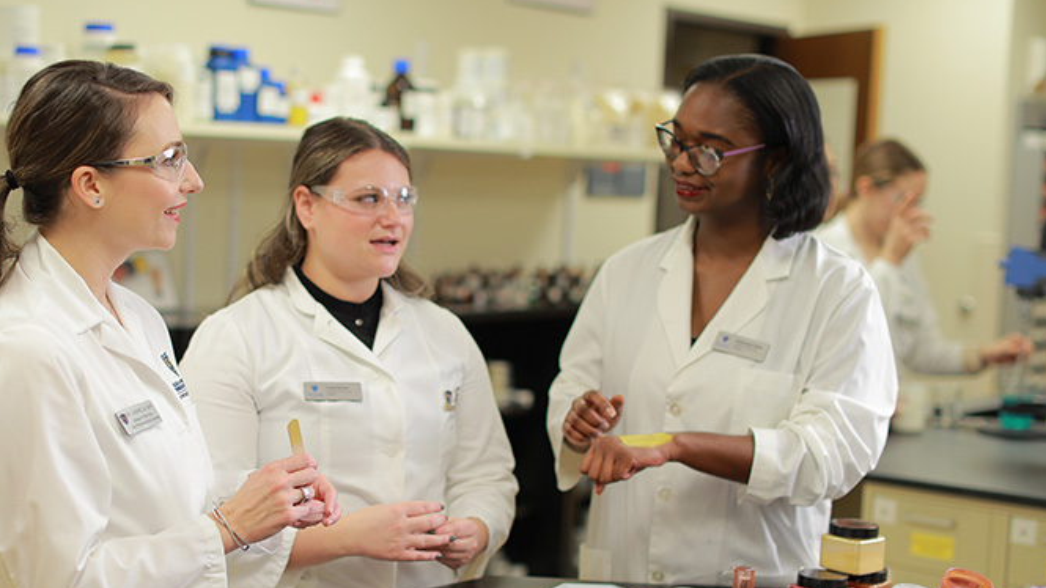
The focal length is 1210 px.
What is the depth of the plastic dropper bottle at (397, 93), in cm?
414.5
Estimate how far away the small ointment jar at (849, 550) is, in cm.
193.5
